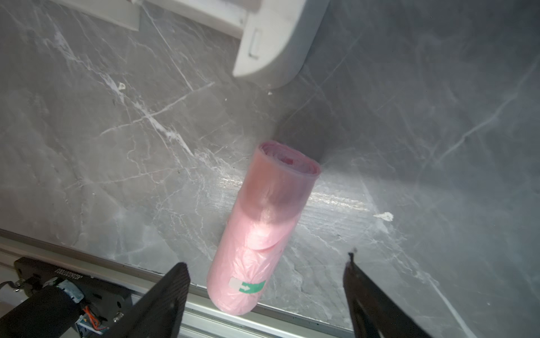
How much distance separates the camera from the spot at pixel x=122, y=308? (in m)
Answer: Around 0.252 m
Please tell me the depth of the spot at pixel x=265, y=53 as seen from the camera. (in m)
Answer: Around 0.068 m
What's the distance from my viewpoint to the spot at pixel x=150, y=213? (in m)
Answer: Around 0.206 m
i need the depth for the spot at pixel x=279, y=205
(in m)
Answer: Around 0.117 m
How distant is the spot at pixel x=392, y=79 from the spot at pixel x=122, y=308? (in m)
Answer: Around 0.380 m
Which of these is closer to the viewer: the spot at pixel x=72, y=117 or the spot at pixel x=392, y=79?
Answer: The spot at pixel x=392, y=79
